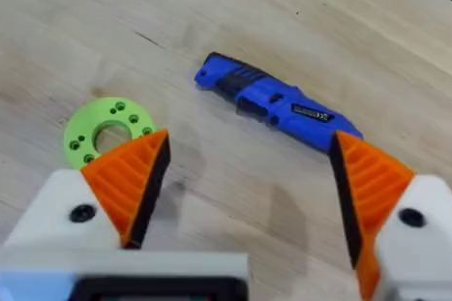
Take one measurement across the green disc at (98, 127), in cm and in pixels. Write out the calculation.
Real size ≈ 8.3 cm
Edge pixels: (63, 146), (141, 106)
Size in the image = sqrt((141 - 63)^2 + (146 - 106)^2) = 88 px
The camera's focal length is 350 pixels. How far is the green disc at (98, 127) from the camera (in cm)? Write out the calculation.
Depth = focal length * real size / size in the image = 350 * 8.3 / 88 = 33.0 cm
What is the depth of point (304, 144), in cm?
42.5
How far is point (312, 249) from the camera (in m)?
0.39
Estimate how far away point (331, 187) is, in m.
0.42
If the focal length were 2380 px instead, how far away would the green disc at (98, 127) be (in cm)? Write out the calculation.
Depth = focal length * real size / size in the image = 2380 * 8.3 / 88 = 224.5 cm
